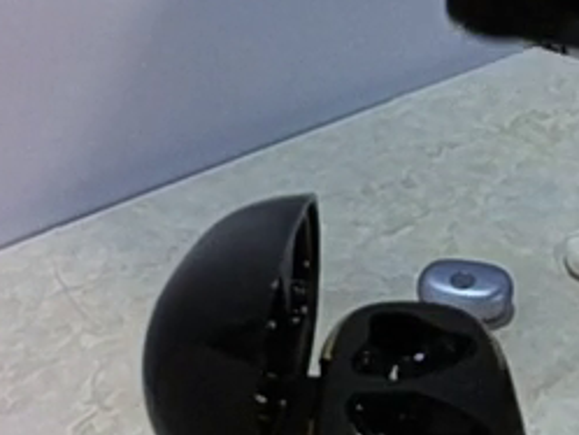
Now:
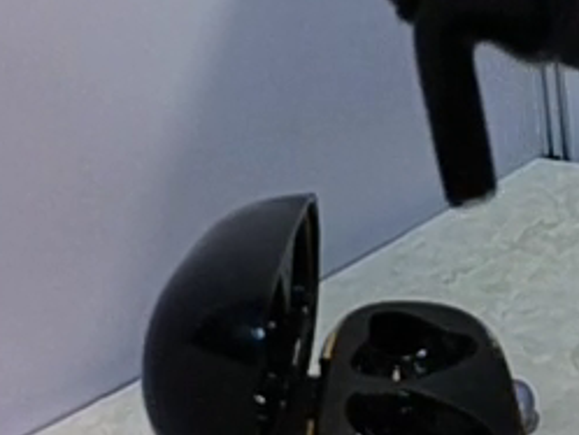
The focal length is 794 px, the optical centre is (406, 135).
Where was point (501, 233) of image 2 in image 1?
[491, 115]
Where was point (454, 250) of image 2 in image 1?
[441, 123]
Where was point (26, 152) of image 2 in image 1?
out of view
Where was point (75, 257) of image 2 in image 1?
[50, 73]
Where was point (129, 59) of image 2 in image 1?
out of view
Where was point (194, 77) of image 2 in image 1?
out of view
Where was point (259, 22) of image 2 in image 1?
out of view
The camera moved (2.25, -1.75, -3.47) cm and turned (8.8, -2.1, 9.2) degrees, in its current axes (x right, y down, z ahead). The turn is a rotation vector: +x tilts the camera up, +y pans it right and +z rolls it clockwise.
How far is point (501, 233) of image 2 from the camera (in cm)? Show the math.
In image 1: (491, 115)
Lens distortion: small
With the camera's turn undone = (491, 115) rotated by (-8.8, 2.1, -9.2) degrees = (527, 221)
Disparity in x = 527 - 501 = 26 px
Pixels from centre = 527 - 406 = 121 px
Depth = (focal length · move right - pixels from centre · move ahead) / disparity = (794 · 2.25 - 121 · (-3.47)) / 26 = (1786.5 - (-419.87)) / 26 = 2206.37 / 26 = 84.9 cm
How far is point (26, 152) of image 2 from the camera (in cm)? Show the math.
In image 1: out of view, so can't triangulate
Depth by eye ≈ 58.5 cm
